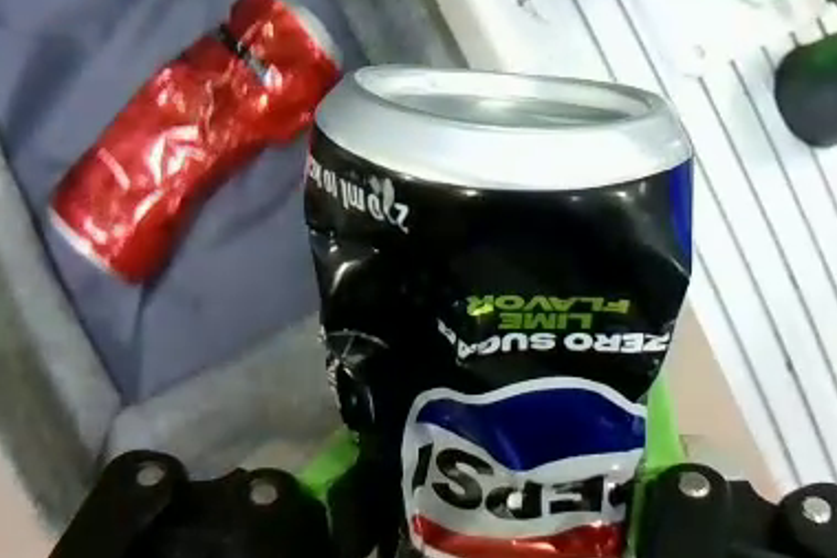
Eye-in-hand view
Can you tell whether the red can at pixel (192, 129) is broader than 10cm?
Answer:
no
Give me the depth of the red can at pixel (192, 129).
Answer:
Estimated at 290mm.
